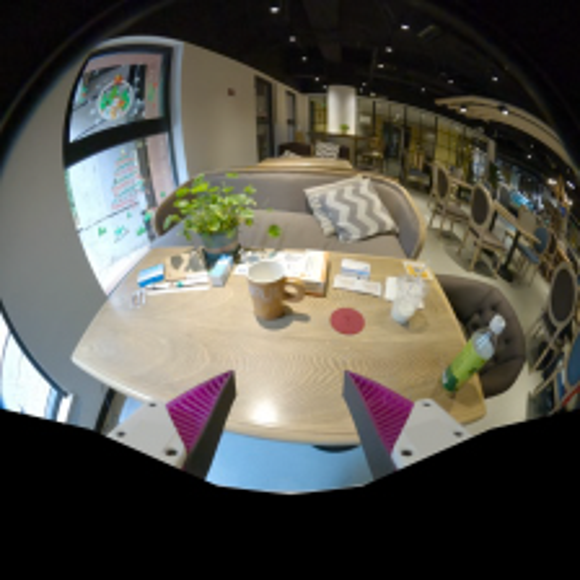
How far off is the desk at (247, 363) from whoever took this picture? 46.7 cm.
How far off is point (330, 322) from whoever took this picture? 55.7 cm.
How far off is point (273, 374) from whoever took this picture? 44.8 cm.
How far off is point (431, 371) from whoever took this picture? 42.8 cm.
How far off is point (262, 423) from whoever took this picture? 36.5 cm.
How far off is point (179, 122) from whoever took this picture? 135.4 cm.
